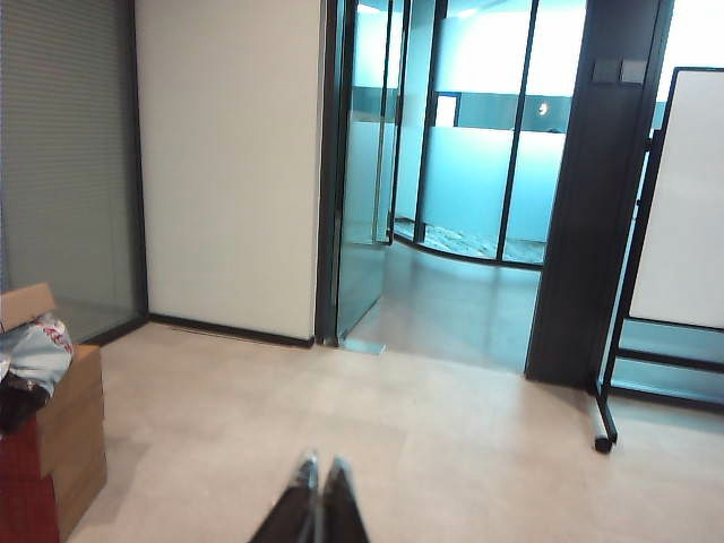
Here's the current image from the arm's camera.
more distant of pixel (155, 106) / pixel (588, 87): pixel (155, 106)
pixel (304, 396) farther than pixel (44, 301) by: 88 cm
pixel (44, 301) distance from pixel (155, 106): 154 cm
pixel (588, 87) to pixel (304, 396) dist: 173 cm
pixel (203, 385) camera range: 225 cm
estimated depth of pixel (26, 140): 202 cm
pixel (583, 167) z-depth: 218 cm
